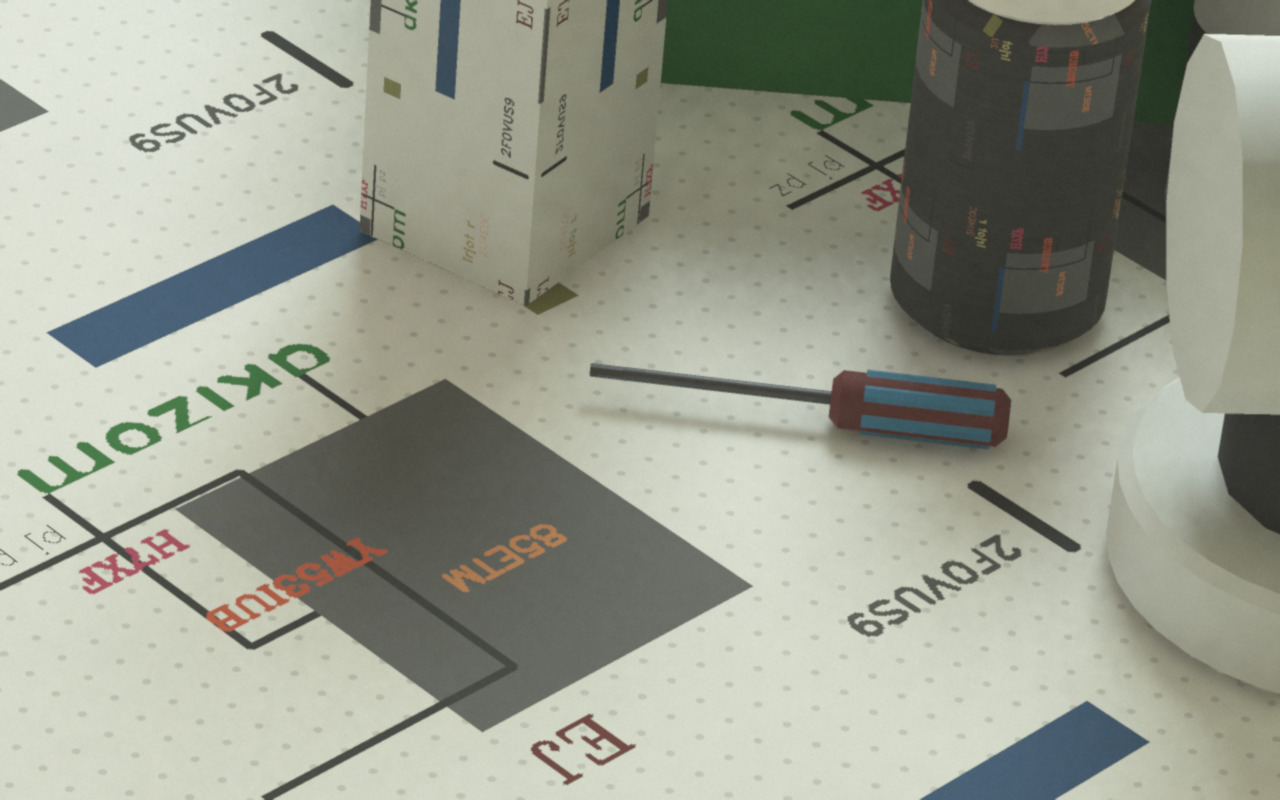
distance from camera to the screwdriver at (872, 402) (cm)? Digits only. Answer: 158
Give me the depth of pixel (377, 730). Measure in cm. Digits only. Answer: 146
I'm wondering how far pixel (535, 650) is from the screwdriver at (872, 402). Measure in cm. Digits only. Answer: 15
please estimate depth for pixel (31, 445)
Measure in cm. Digits only. Answer: 155
What distance separates pixel (31, 445) from pixel (377, 730) (cm)? Digits only. Answer: 16
What is the true 3D distance from pixel (818, 350) to pixel (766, 11) (cm)? Digits only. Answer: 15
Can you tell how far pixel (941, 414) is from the camera (cm)? Digits only. Answer: 158
